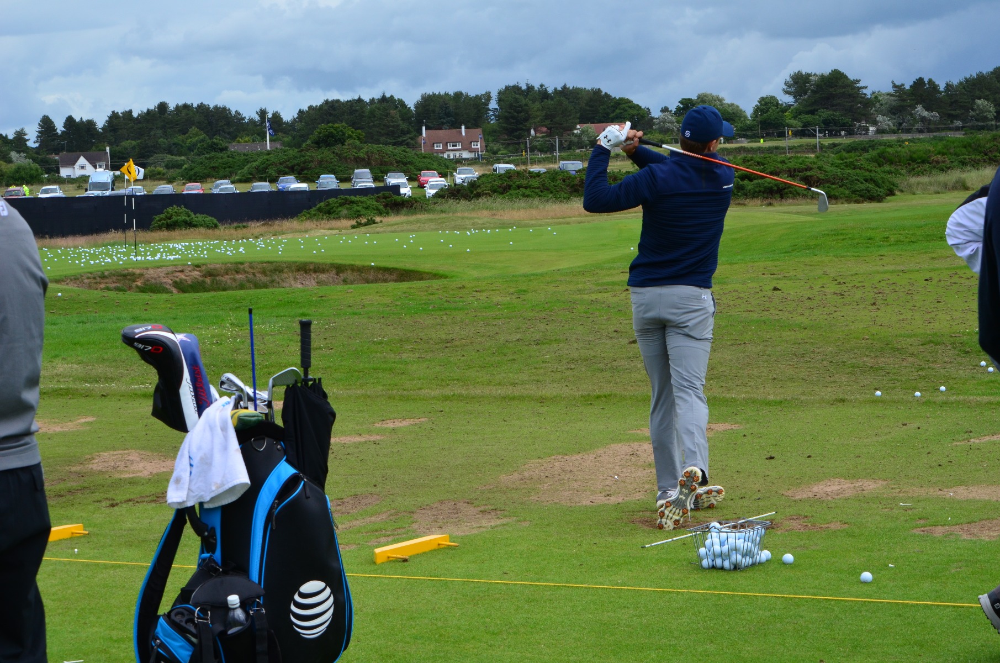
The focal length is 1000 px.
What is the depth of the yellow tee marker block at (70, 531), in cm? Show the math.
Endpoints: (48, 539), (88, 532)
Actual size ≈ 26.4 cm
Size in pixels = √((88 - 48)² + (539 - 532)²) = 41 px
Distance = focal length · actual size / size in pixels = 1000 · 26.4 / 41 = 643.9 cm
